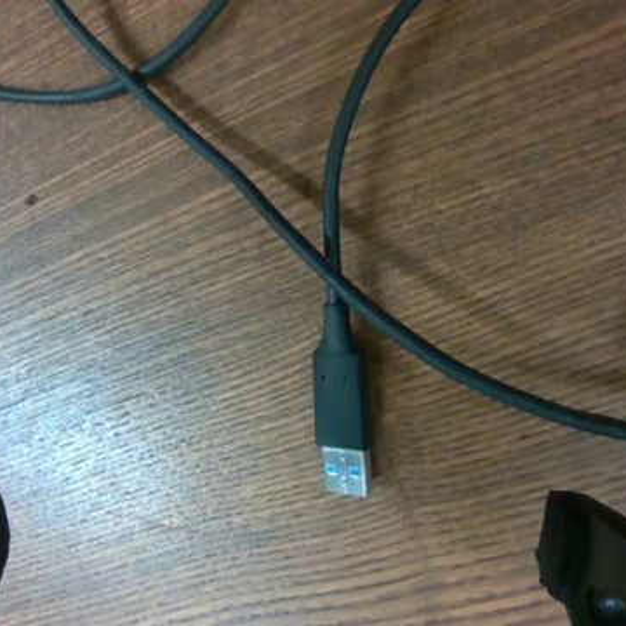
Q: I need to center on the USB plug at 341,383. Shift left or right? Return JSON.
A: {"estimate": "right"}
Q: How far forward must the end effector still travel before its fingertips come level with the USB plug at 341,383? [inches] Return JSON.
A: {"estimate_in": 2.0}
